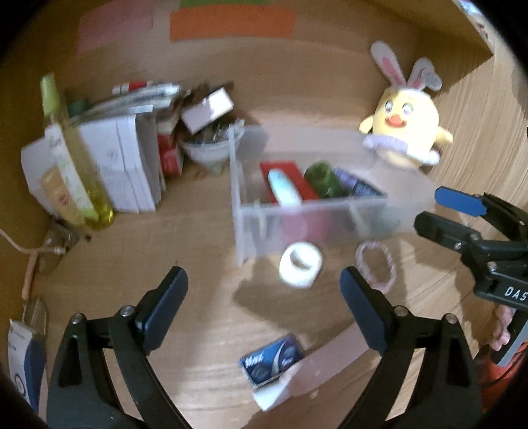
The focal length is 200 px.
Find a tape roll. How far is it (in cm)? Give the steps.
Position in the image: (301, 261)
Edges: (290, 285), (310, 244)
Apparent size = sqrt((310 - 290)^2 + (285 - 244)^2) = 46 px
Real size ≈ 4.4 cm
Depth = focal length * real size / apparent size = 200 * 4.4 / 46 = 19.1 cm
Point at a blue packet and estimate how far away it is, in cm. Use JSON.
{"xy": [264, 364], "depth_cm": 12.8}
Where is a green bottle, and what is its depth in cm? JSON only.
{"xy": [321, 178], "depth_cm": 24.9}
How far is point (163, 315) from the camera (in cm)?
7.3
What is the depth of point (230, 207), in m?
0.259
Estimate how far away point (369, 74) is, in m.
0.318
